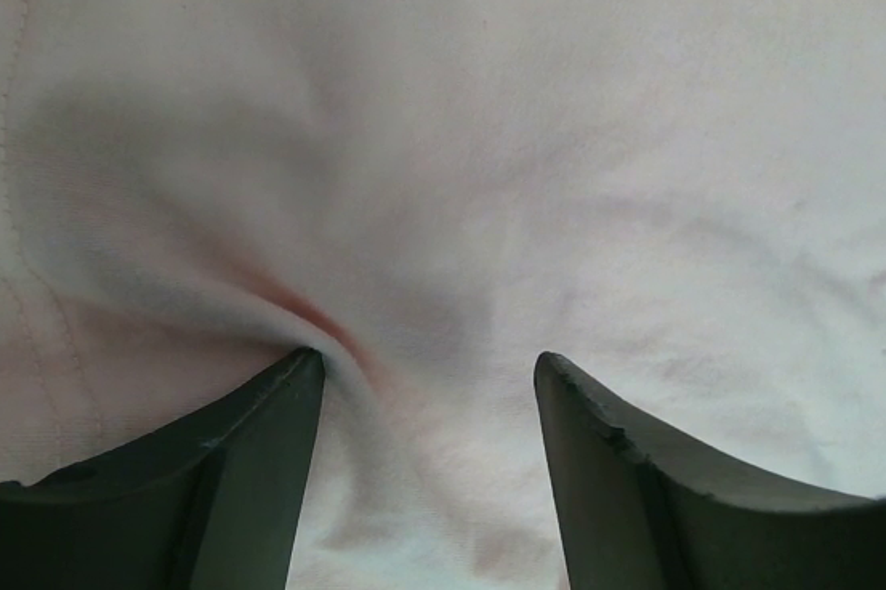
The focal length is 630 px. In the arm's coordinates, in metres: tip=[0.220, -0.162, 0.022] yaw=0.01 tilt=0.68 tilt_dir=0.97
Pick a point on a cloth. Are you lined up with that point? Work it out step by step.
Cloth: at (433, 145)
Going straight down, the gripper lands at: (403, 350)
Error right in the picture ≈ 0.007 m
Error up in the picture ≈ 0.052 m
Picture right, in the arm's axes = (cos(yaw), sin(yaw)) = (cos(0.01), sin(0.01)) = (1.000, 0.010)
Picture up, in the arm's axes = (-sin(yaw), cos(yaw)) = (-0.010, 1.000)
Move = error right × picture right + error up × picture up = 0.007 × (1.000, 0.010) + 0.052 × (-0.010, 1.000) = (0.006, 0.052) m
New position = tip + move = (0.220, -0.162) + (0.006, 0.052) = (0.226, -0.110) m
Length of the move = √(0.006² + 0.052²) = 0.052 m
Lined up (within 0.02 m)? 0.052 ≥ 0.02, so no
